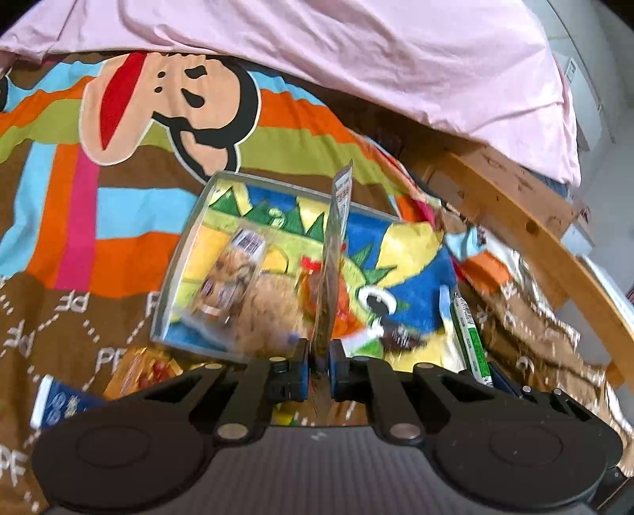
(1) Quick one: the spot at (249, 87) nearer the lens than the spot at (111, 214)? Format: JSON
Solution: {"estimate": false}
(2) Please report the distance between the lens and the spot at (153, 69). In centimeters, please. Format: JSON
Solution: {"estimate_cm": 33.5}
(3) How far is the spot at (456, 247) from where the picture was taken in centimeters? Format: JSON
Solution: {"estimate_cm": 46.1}
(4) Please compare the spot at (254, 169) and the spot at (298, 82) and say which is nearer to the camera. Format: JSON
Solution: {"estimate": "spot at (254, 169)"}
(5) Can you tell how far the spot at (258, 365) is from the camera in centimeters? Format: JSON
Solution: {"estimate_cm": 9.6}
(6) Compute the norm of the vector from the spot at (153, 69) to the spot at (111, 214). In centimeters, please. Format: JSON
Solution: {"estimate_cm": 27.8}
